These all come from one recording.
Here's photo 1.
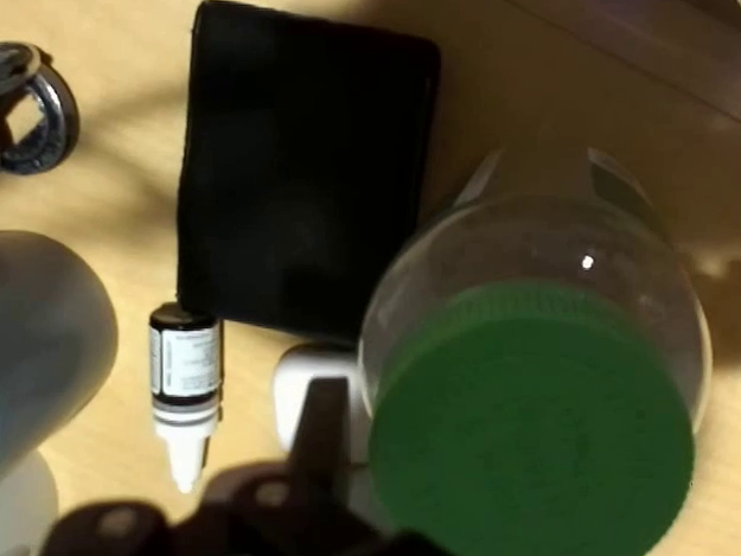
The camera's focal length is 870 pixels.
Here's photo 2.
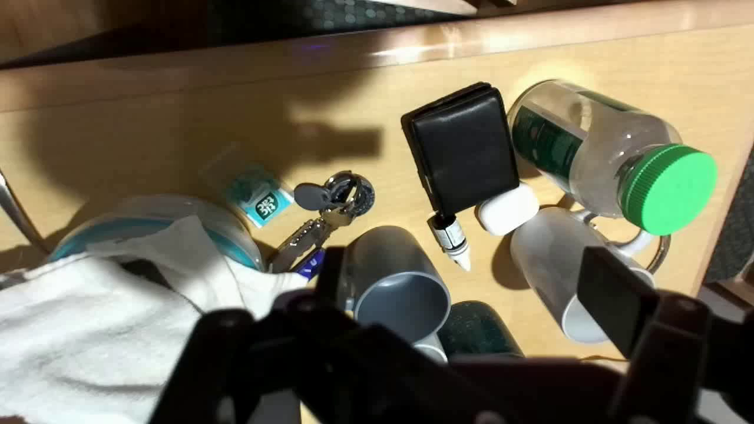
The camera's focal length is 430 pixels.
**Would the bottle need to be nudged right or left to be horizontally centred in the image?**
left

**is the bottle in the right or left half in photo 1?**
left

